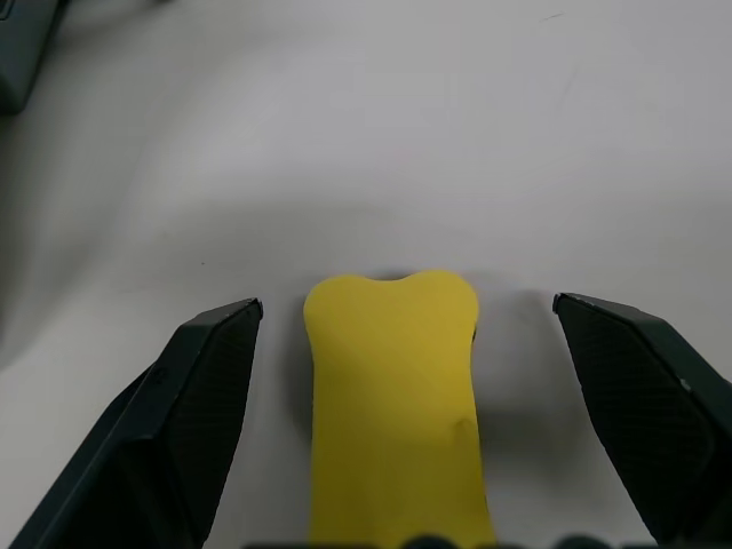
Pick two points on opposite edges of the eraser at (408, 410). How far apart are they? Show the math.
Real size ≈ 3.1 cm
Edges: (313, 413), (475, 408)
Size in the image = √((475 - 313)² + (413 - 408)²) = 162 px
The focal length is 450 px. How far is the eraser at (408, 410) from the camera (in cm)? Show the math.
Depth = focal length × real size / size in the image = 450 × 3.1 / 162 = 8.6 cm
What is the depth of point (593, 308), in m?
0.09
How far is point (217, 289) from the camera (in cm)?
11.7
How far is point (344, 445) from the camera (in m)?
0.08
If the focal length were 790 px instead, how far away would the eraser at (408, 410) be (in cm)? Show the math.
Depth = focal length × real size / size in the image = 790 × 3.1 / 162 = 15.1 cm
